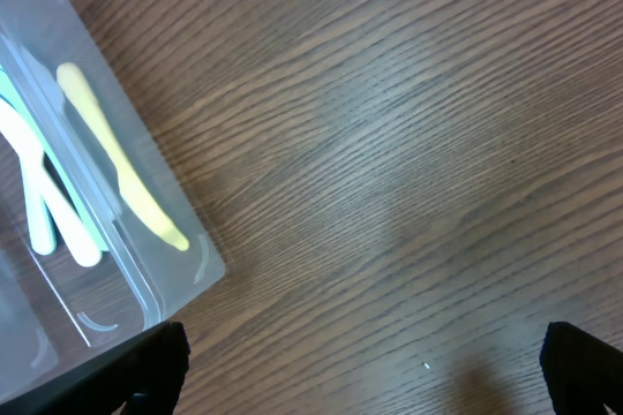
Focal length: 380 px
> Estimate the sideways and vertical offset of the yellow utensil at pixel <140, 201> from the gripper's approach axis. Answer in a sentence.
The in-plane displacement from the gripper axis to the yellow utensil at pixel <140, 201> amounts to 6.8 inches to the left and 1.8 inches down.
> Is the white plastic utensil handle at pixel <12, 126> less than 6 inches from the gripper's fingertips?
No
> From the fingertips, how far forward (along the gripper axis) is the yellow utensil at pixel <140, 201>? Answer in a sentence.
Along where the gripper points, the separation between its tips and the yellow utensil at pixel <140, 201> is 7.6 inches.
